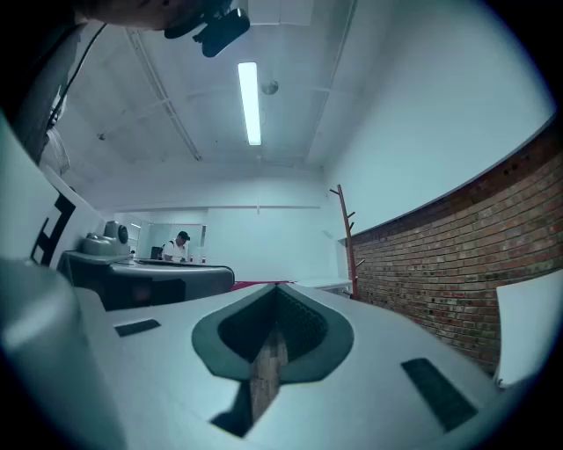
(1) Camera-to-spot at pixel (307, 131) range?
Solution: Depth: 206 cm.
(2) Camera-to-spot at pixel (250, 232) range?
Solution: Depth: 237 cm.
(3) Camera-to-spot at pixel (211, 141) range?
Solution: Depth: 230 cm.
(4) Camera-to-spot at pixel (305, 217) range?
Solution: Depth: 252 cm.
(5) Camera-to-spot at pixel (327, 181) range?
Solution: Depth: 263 cm.
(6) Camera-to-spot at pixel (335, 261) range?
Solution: Depth: 222 cm.
